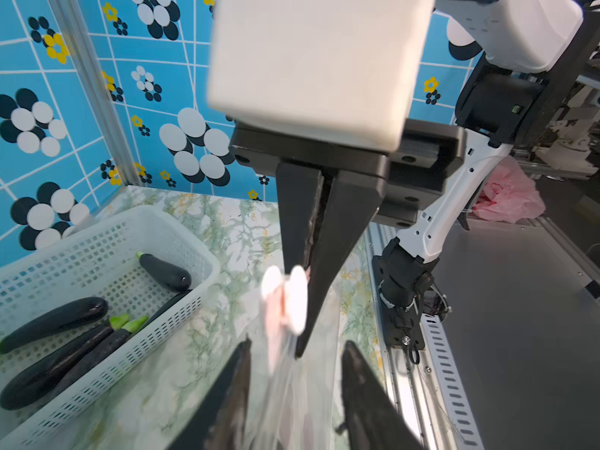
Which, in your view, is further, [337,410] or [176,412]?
[176,412]

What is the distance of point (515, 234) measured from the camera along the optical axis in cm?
72.4

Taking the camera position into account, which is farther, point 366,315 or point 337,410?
point 366,315

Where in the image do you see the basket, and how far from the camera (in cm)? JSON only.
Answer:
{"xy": [153, 249], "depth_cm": 55.6}

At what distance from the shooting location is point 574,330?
0.526m

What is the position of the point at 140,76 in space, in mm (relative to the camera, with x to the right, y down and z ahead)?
(-418, -364, 625)

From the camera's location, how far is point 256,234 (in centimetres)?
64.9

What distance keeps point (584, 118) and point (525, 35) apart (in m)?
1.044

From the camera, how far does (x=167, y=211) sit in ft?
2.233

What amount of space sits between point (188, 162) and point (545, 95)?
792 millimetres

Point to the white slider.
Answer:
[288,296]

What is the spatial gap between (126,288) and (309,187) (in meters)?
0.547

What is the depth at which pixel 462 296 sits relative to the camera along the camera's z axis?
1.846 ft

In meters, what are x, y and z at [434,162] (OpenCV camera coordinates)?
(0.059, -0.026, 0.113)

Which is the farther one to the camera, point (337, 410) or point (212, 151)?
point (212, 151)

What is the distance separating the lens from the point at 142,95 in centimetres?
65.4

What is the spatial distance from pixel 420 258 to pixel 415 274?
31mm

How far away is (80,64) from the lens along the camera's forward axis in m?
0.578

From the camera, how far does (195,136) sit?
0.715 meters
